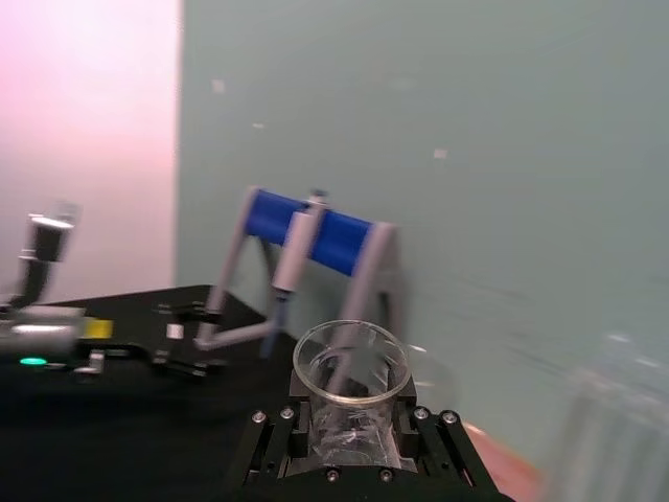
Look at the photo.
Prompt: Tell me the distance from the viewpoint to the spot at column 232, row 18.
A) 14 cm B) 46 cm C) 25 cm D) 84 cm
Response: D) 84 cm

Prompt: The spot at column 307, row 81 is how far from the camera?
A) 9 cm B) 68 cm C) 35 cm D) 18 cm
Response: B) 68 cm

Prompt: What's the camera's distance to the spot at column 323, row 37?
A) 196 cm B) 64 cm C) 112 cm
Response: B) 64 cm

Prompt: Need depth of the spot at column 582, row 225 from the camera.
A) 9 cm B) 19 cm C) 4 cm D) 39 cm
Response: D) 39 cm

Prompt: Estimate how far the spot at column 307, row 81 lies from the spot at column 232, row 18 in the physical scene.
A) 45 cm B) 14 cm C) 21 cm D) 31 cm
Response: D) 31 cm

